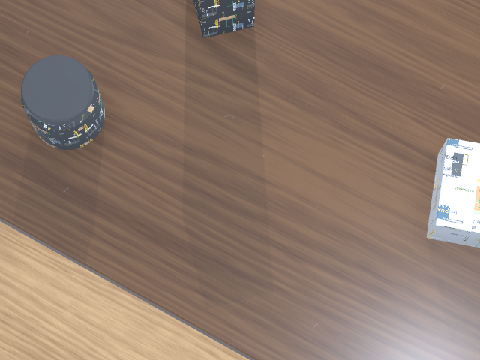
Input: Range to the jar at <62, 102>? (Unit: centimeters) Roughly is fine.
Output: Roughly 115 centimetres from the viewpoint.
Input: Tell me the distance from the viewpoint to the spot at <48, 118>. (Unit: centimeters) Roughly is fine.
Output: I'd estimate 115 centimetres.
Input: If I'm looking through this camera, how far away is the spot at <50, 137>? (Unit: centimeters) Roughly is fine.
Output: It's roughly 119 centimetres from the lens.
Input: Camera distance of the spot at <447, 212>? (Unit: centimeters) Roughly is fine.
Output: I'd estimate 115 centimetres.
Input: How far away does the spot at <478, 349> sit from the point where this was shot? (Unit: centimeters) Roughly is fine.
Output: I'd estimate 117 centimetres.
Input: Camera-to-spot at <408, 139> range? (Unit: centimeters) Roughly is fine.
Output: That's 124 centimetres.
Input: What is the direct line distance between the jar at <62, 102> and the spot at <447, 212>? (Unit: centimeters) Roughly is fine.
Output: Approximately 44 centimetres.
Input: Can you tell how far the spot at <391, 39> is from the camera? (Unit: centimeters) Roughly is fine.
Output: The depth is 128 centimetres.
